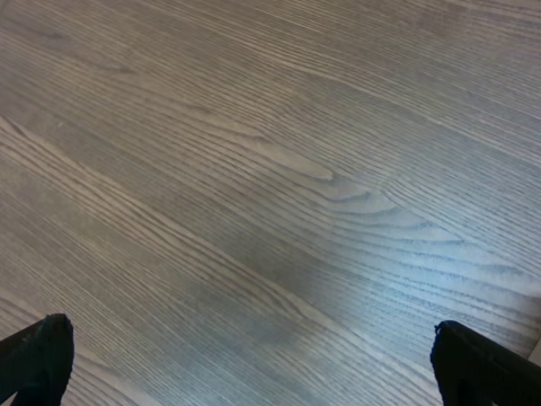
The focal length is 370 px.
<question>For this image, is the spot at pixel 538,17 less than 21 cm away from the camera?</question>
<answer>nope</answer>
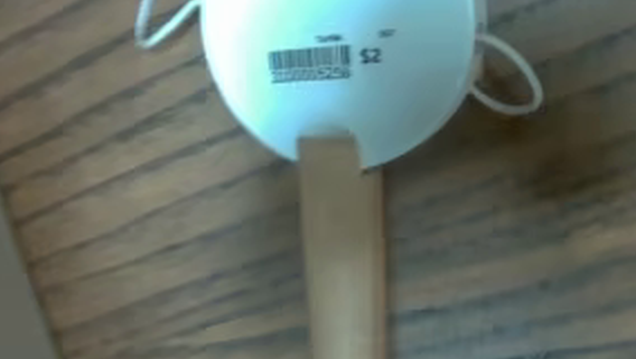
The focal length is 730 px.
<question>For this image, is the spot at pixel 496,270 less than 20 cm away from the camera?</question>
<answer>yep</answer>
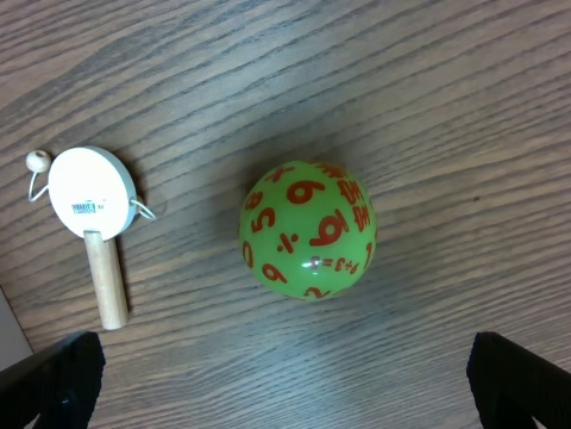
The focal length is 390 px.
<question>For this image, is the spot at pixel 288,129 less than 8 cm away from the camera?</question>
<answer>nope</answer>
